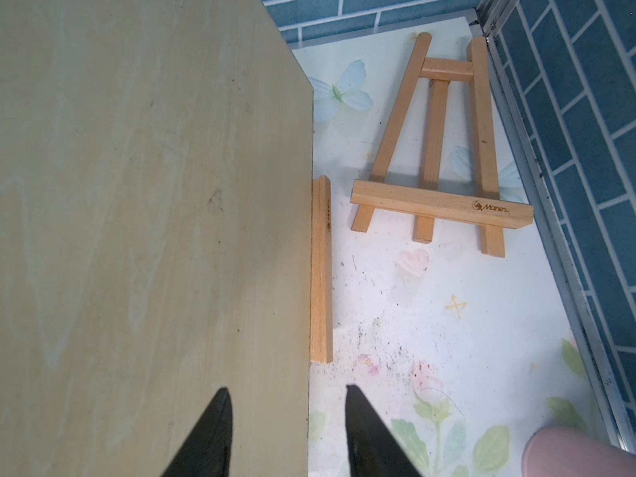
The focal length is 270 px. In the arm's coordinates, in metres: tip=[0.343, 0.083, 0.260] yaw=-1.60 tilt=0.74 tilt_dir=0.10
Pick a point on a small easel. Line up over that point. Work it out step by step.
Small easel: at (493, 214)
Going straight down, the gripper lands at: (304, 350)
Offset right in the picture ~ 0.210 m
Offset up in the picture ~ 0.137 m
Picture right, in the arm's axes = (cos(yaw), sin(yaw)) = (cos(-1.60), sin(-1.60)) = (-0.029, -1.000)
Picture up, in the arm's axes = (-sin(yaw), cos(yaw)) = (1.000, -0.029)
Move = offset right * picture right + offset up * picture up = 0.210 * (-0.029, -1.000) + 0.137 * (1.000, -0.029) = (0.131, -0.214) m
Target = tip + move = (0.343, 0.083) + (0.131, -0.214) = (0.474, -0.131) m
Distance to move = sqrt(0.131**2 + (-0.214)**2) = 0.251 m
Lined up already (within 0.02 m)? 0.251 >= 0.02, so no
